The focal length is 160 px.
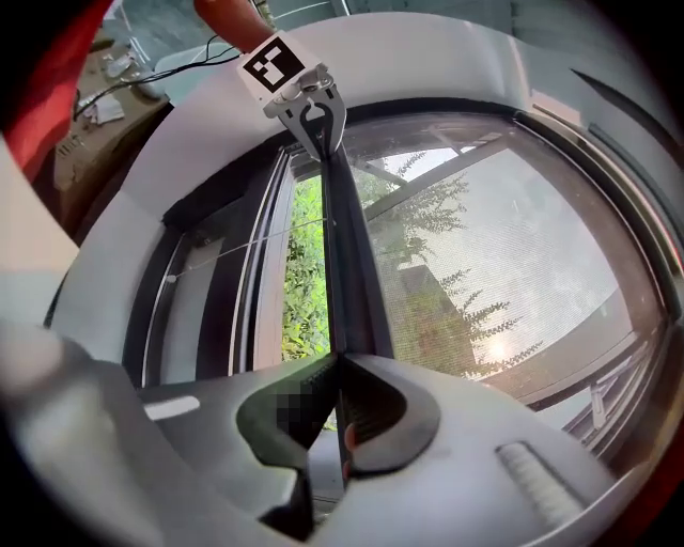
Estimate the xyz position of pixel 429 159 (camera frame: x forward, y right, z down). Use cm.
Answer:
(42.8, 28.9, -37.2)

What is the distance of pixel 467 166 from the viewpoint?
397 millimetres

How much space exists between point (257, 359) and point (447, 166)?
68.3 cm

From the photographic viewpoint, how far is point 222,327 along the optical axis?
0.508 feet

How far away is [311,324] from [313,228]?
0.452 metres

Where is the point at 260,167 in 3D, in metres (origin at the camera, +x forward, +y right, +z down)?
(0.365, -0.213, -0.285)

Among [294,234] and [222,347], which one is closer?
[222,347]

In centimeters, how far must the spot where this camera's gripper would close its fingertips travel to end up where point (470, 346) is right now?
36.8

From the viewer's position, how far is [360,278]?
13.0cm

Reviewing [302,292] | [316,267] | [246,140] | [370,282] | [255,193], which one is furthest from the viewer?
[316,267]

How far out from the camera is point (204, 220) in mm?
552

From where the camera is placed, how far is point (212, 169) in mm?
391

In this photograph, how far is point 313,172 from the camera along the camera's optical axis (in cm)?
46.7

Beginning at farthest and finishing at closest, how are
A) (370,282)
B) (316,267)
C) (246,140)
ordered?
(316,267), (246,140), (370,282)

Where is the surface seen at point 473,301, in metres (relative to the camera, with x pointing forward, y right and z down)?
(0.318, 0.315, 0.066)

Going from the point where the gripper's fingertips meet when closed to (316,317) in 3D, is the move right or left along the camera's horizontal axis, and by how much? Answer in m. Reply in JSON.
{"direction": "left", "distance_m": 0.082}

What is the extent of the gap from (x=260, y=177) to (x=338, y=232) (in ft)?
0.973

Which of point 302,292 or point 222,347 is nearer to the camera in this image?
point 222,347

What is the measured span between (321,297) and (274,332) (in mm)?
425

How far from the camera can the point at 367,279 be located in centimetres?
12.8

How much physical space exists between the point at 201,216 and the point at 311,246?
50.2 cm

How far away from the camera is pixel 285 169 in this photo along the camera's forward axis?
0.340m

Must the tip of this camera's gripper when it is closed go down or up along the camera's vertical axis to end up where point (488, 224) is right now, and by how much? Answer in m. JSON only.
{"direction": "up", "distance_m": 0.184}

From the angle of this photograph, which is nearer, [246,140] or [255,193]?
[255,193]

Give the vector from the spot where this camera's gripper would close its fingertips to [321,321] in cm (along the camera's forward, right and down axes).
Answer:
(51.4, -6.7, 13.2)

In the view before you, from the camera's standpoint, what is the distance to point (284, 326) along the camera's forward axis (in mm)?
459

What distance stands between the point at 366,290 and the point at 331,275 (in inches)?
1.25
